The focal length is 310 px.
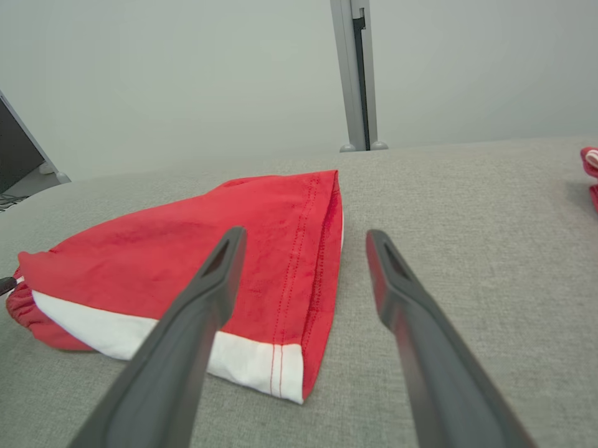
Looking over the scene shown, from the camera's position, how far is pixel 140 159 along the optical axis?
0.900 metres

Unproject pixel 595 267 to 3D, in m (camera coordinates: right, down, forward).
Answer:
(0.198, 0.029, 0.191)

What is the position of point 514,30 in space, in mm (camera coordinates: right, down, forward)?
(373, -336, 496)

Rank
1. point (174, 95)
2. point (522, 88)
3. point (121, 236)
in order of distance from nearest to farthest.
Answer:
point (121, 236), point (522, 88), point (174, 95)

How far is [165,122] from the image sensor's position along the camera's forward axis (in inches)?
31.33

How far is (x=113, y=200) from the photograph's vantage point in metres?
0.451

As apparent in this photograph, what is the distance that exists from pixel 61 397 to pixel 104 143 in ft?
2.873

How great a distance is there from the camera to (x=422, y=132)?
0.648 meters

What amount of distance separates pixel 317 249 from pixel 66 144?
107.3 centimetres

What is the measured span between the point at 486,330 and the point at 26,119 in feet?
4.115

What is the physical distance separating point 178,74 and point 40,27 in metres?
0.362

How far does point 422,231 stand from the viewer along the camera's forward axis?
0.817ft

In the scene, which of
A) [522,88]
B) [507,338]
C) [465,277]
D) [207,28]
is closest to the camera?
[507,338]

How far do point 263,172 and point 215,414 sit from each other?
30.0 centimetres

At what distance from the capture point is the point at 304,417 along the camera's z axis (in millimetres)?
163

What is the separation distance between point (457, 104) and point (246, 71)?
448mm

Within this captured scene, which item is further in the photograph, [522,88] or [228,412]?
[522,88]

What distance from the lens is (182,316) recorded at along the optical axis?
0.238 feet

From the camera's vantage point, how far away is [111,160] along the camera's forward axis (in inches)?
36.90

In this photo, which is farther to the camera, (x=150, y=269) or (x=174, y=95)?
(x=174, y=95)

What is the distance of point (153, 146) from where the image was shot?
0.856 meters

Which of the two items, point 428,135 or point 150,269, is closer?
point 150,269

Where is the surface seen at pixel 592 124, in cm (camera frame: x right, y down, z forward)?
(56.6, -19.2, 54.7)
